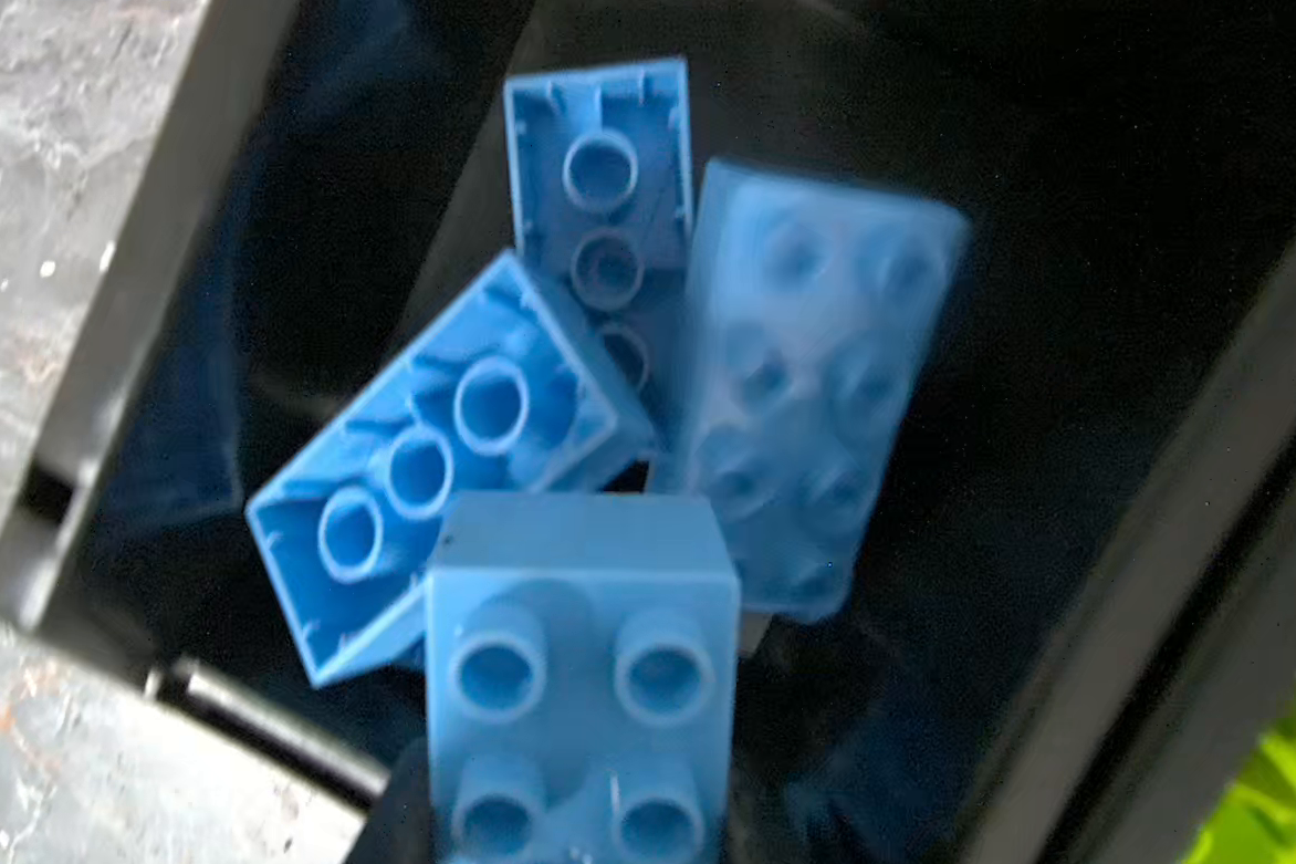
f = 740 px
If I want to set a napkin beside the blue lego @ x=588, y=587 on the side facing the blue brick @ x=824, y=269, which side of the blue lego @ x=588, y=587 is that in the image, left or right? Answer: right
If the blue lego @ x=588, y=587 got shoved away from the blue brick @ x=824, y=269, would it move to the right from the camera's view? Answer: no
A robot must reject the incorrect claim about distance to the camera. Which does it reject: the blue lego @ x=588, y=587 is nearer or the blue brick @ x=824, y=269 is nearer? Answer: the blue brick is nearer
